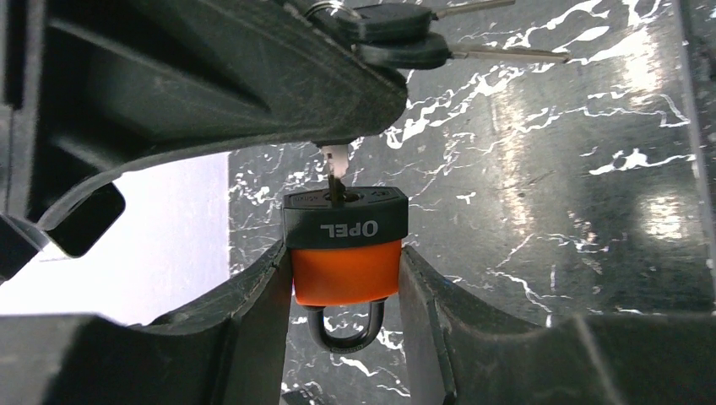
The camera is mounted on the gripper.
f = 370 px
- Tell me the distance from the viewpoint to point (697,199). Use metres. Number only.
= 0.17
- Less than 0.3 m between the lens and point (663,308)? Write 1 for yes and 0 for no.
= 1
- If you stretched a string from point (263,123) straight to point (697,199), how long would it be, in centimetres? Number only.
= 20
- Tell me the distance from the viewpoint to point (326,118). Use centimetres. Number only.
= 10
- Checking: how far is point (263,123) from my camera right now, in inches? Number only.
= 4
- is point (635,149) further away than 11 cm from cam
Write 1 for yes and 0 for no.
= 1
